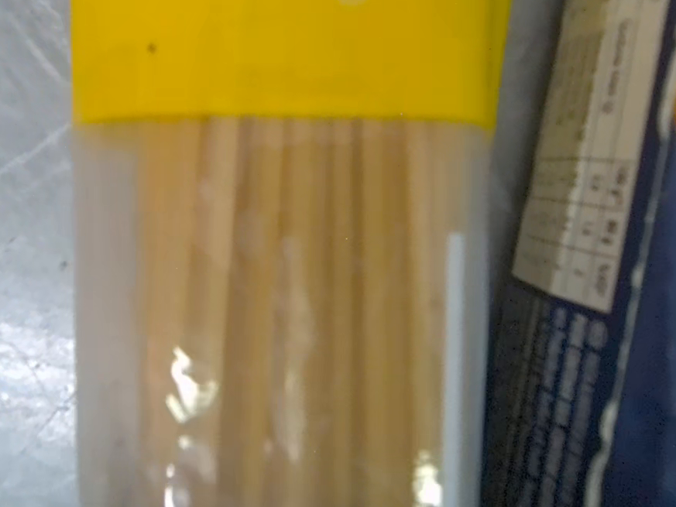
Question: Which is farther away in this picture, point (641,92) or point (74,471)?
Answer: Looks like point (74,471).

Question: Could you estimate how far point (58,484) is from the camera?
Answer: Somewhere near 4.2 inches.

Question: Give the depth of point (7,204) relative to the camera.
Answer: Depth: 3.8 inches.

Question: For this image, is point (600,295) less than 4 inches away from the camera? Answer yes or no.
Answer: yes

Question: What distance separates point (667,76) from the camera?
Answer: 2.9 inches.

